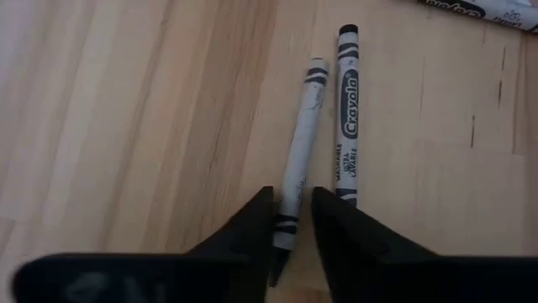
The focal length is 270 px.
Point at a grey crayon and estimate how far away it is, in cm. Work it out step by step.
Position in the image: (300, 144)
Opposite edges: (274, 285), (319, 58)
Apparent size = sqrt((319 - 274)^2 + (285 - 58)^2) = 231 px
True size: about 7.7 cm
Depth = focal length * true size / apparent size = 270 * 7.7 / 231 = 9.0 cm
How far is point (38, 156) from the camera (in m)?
0.096
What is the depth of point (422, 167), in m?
0.090
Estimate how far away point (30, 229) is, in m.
0.093
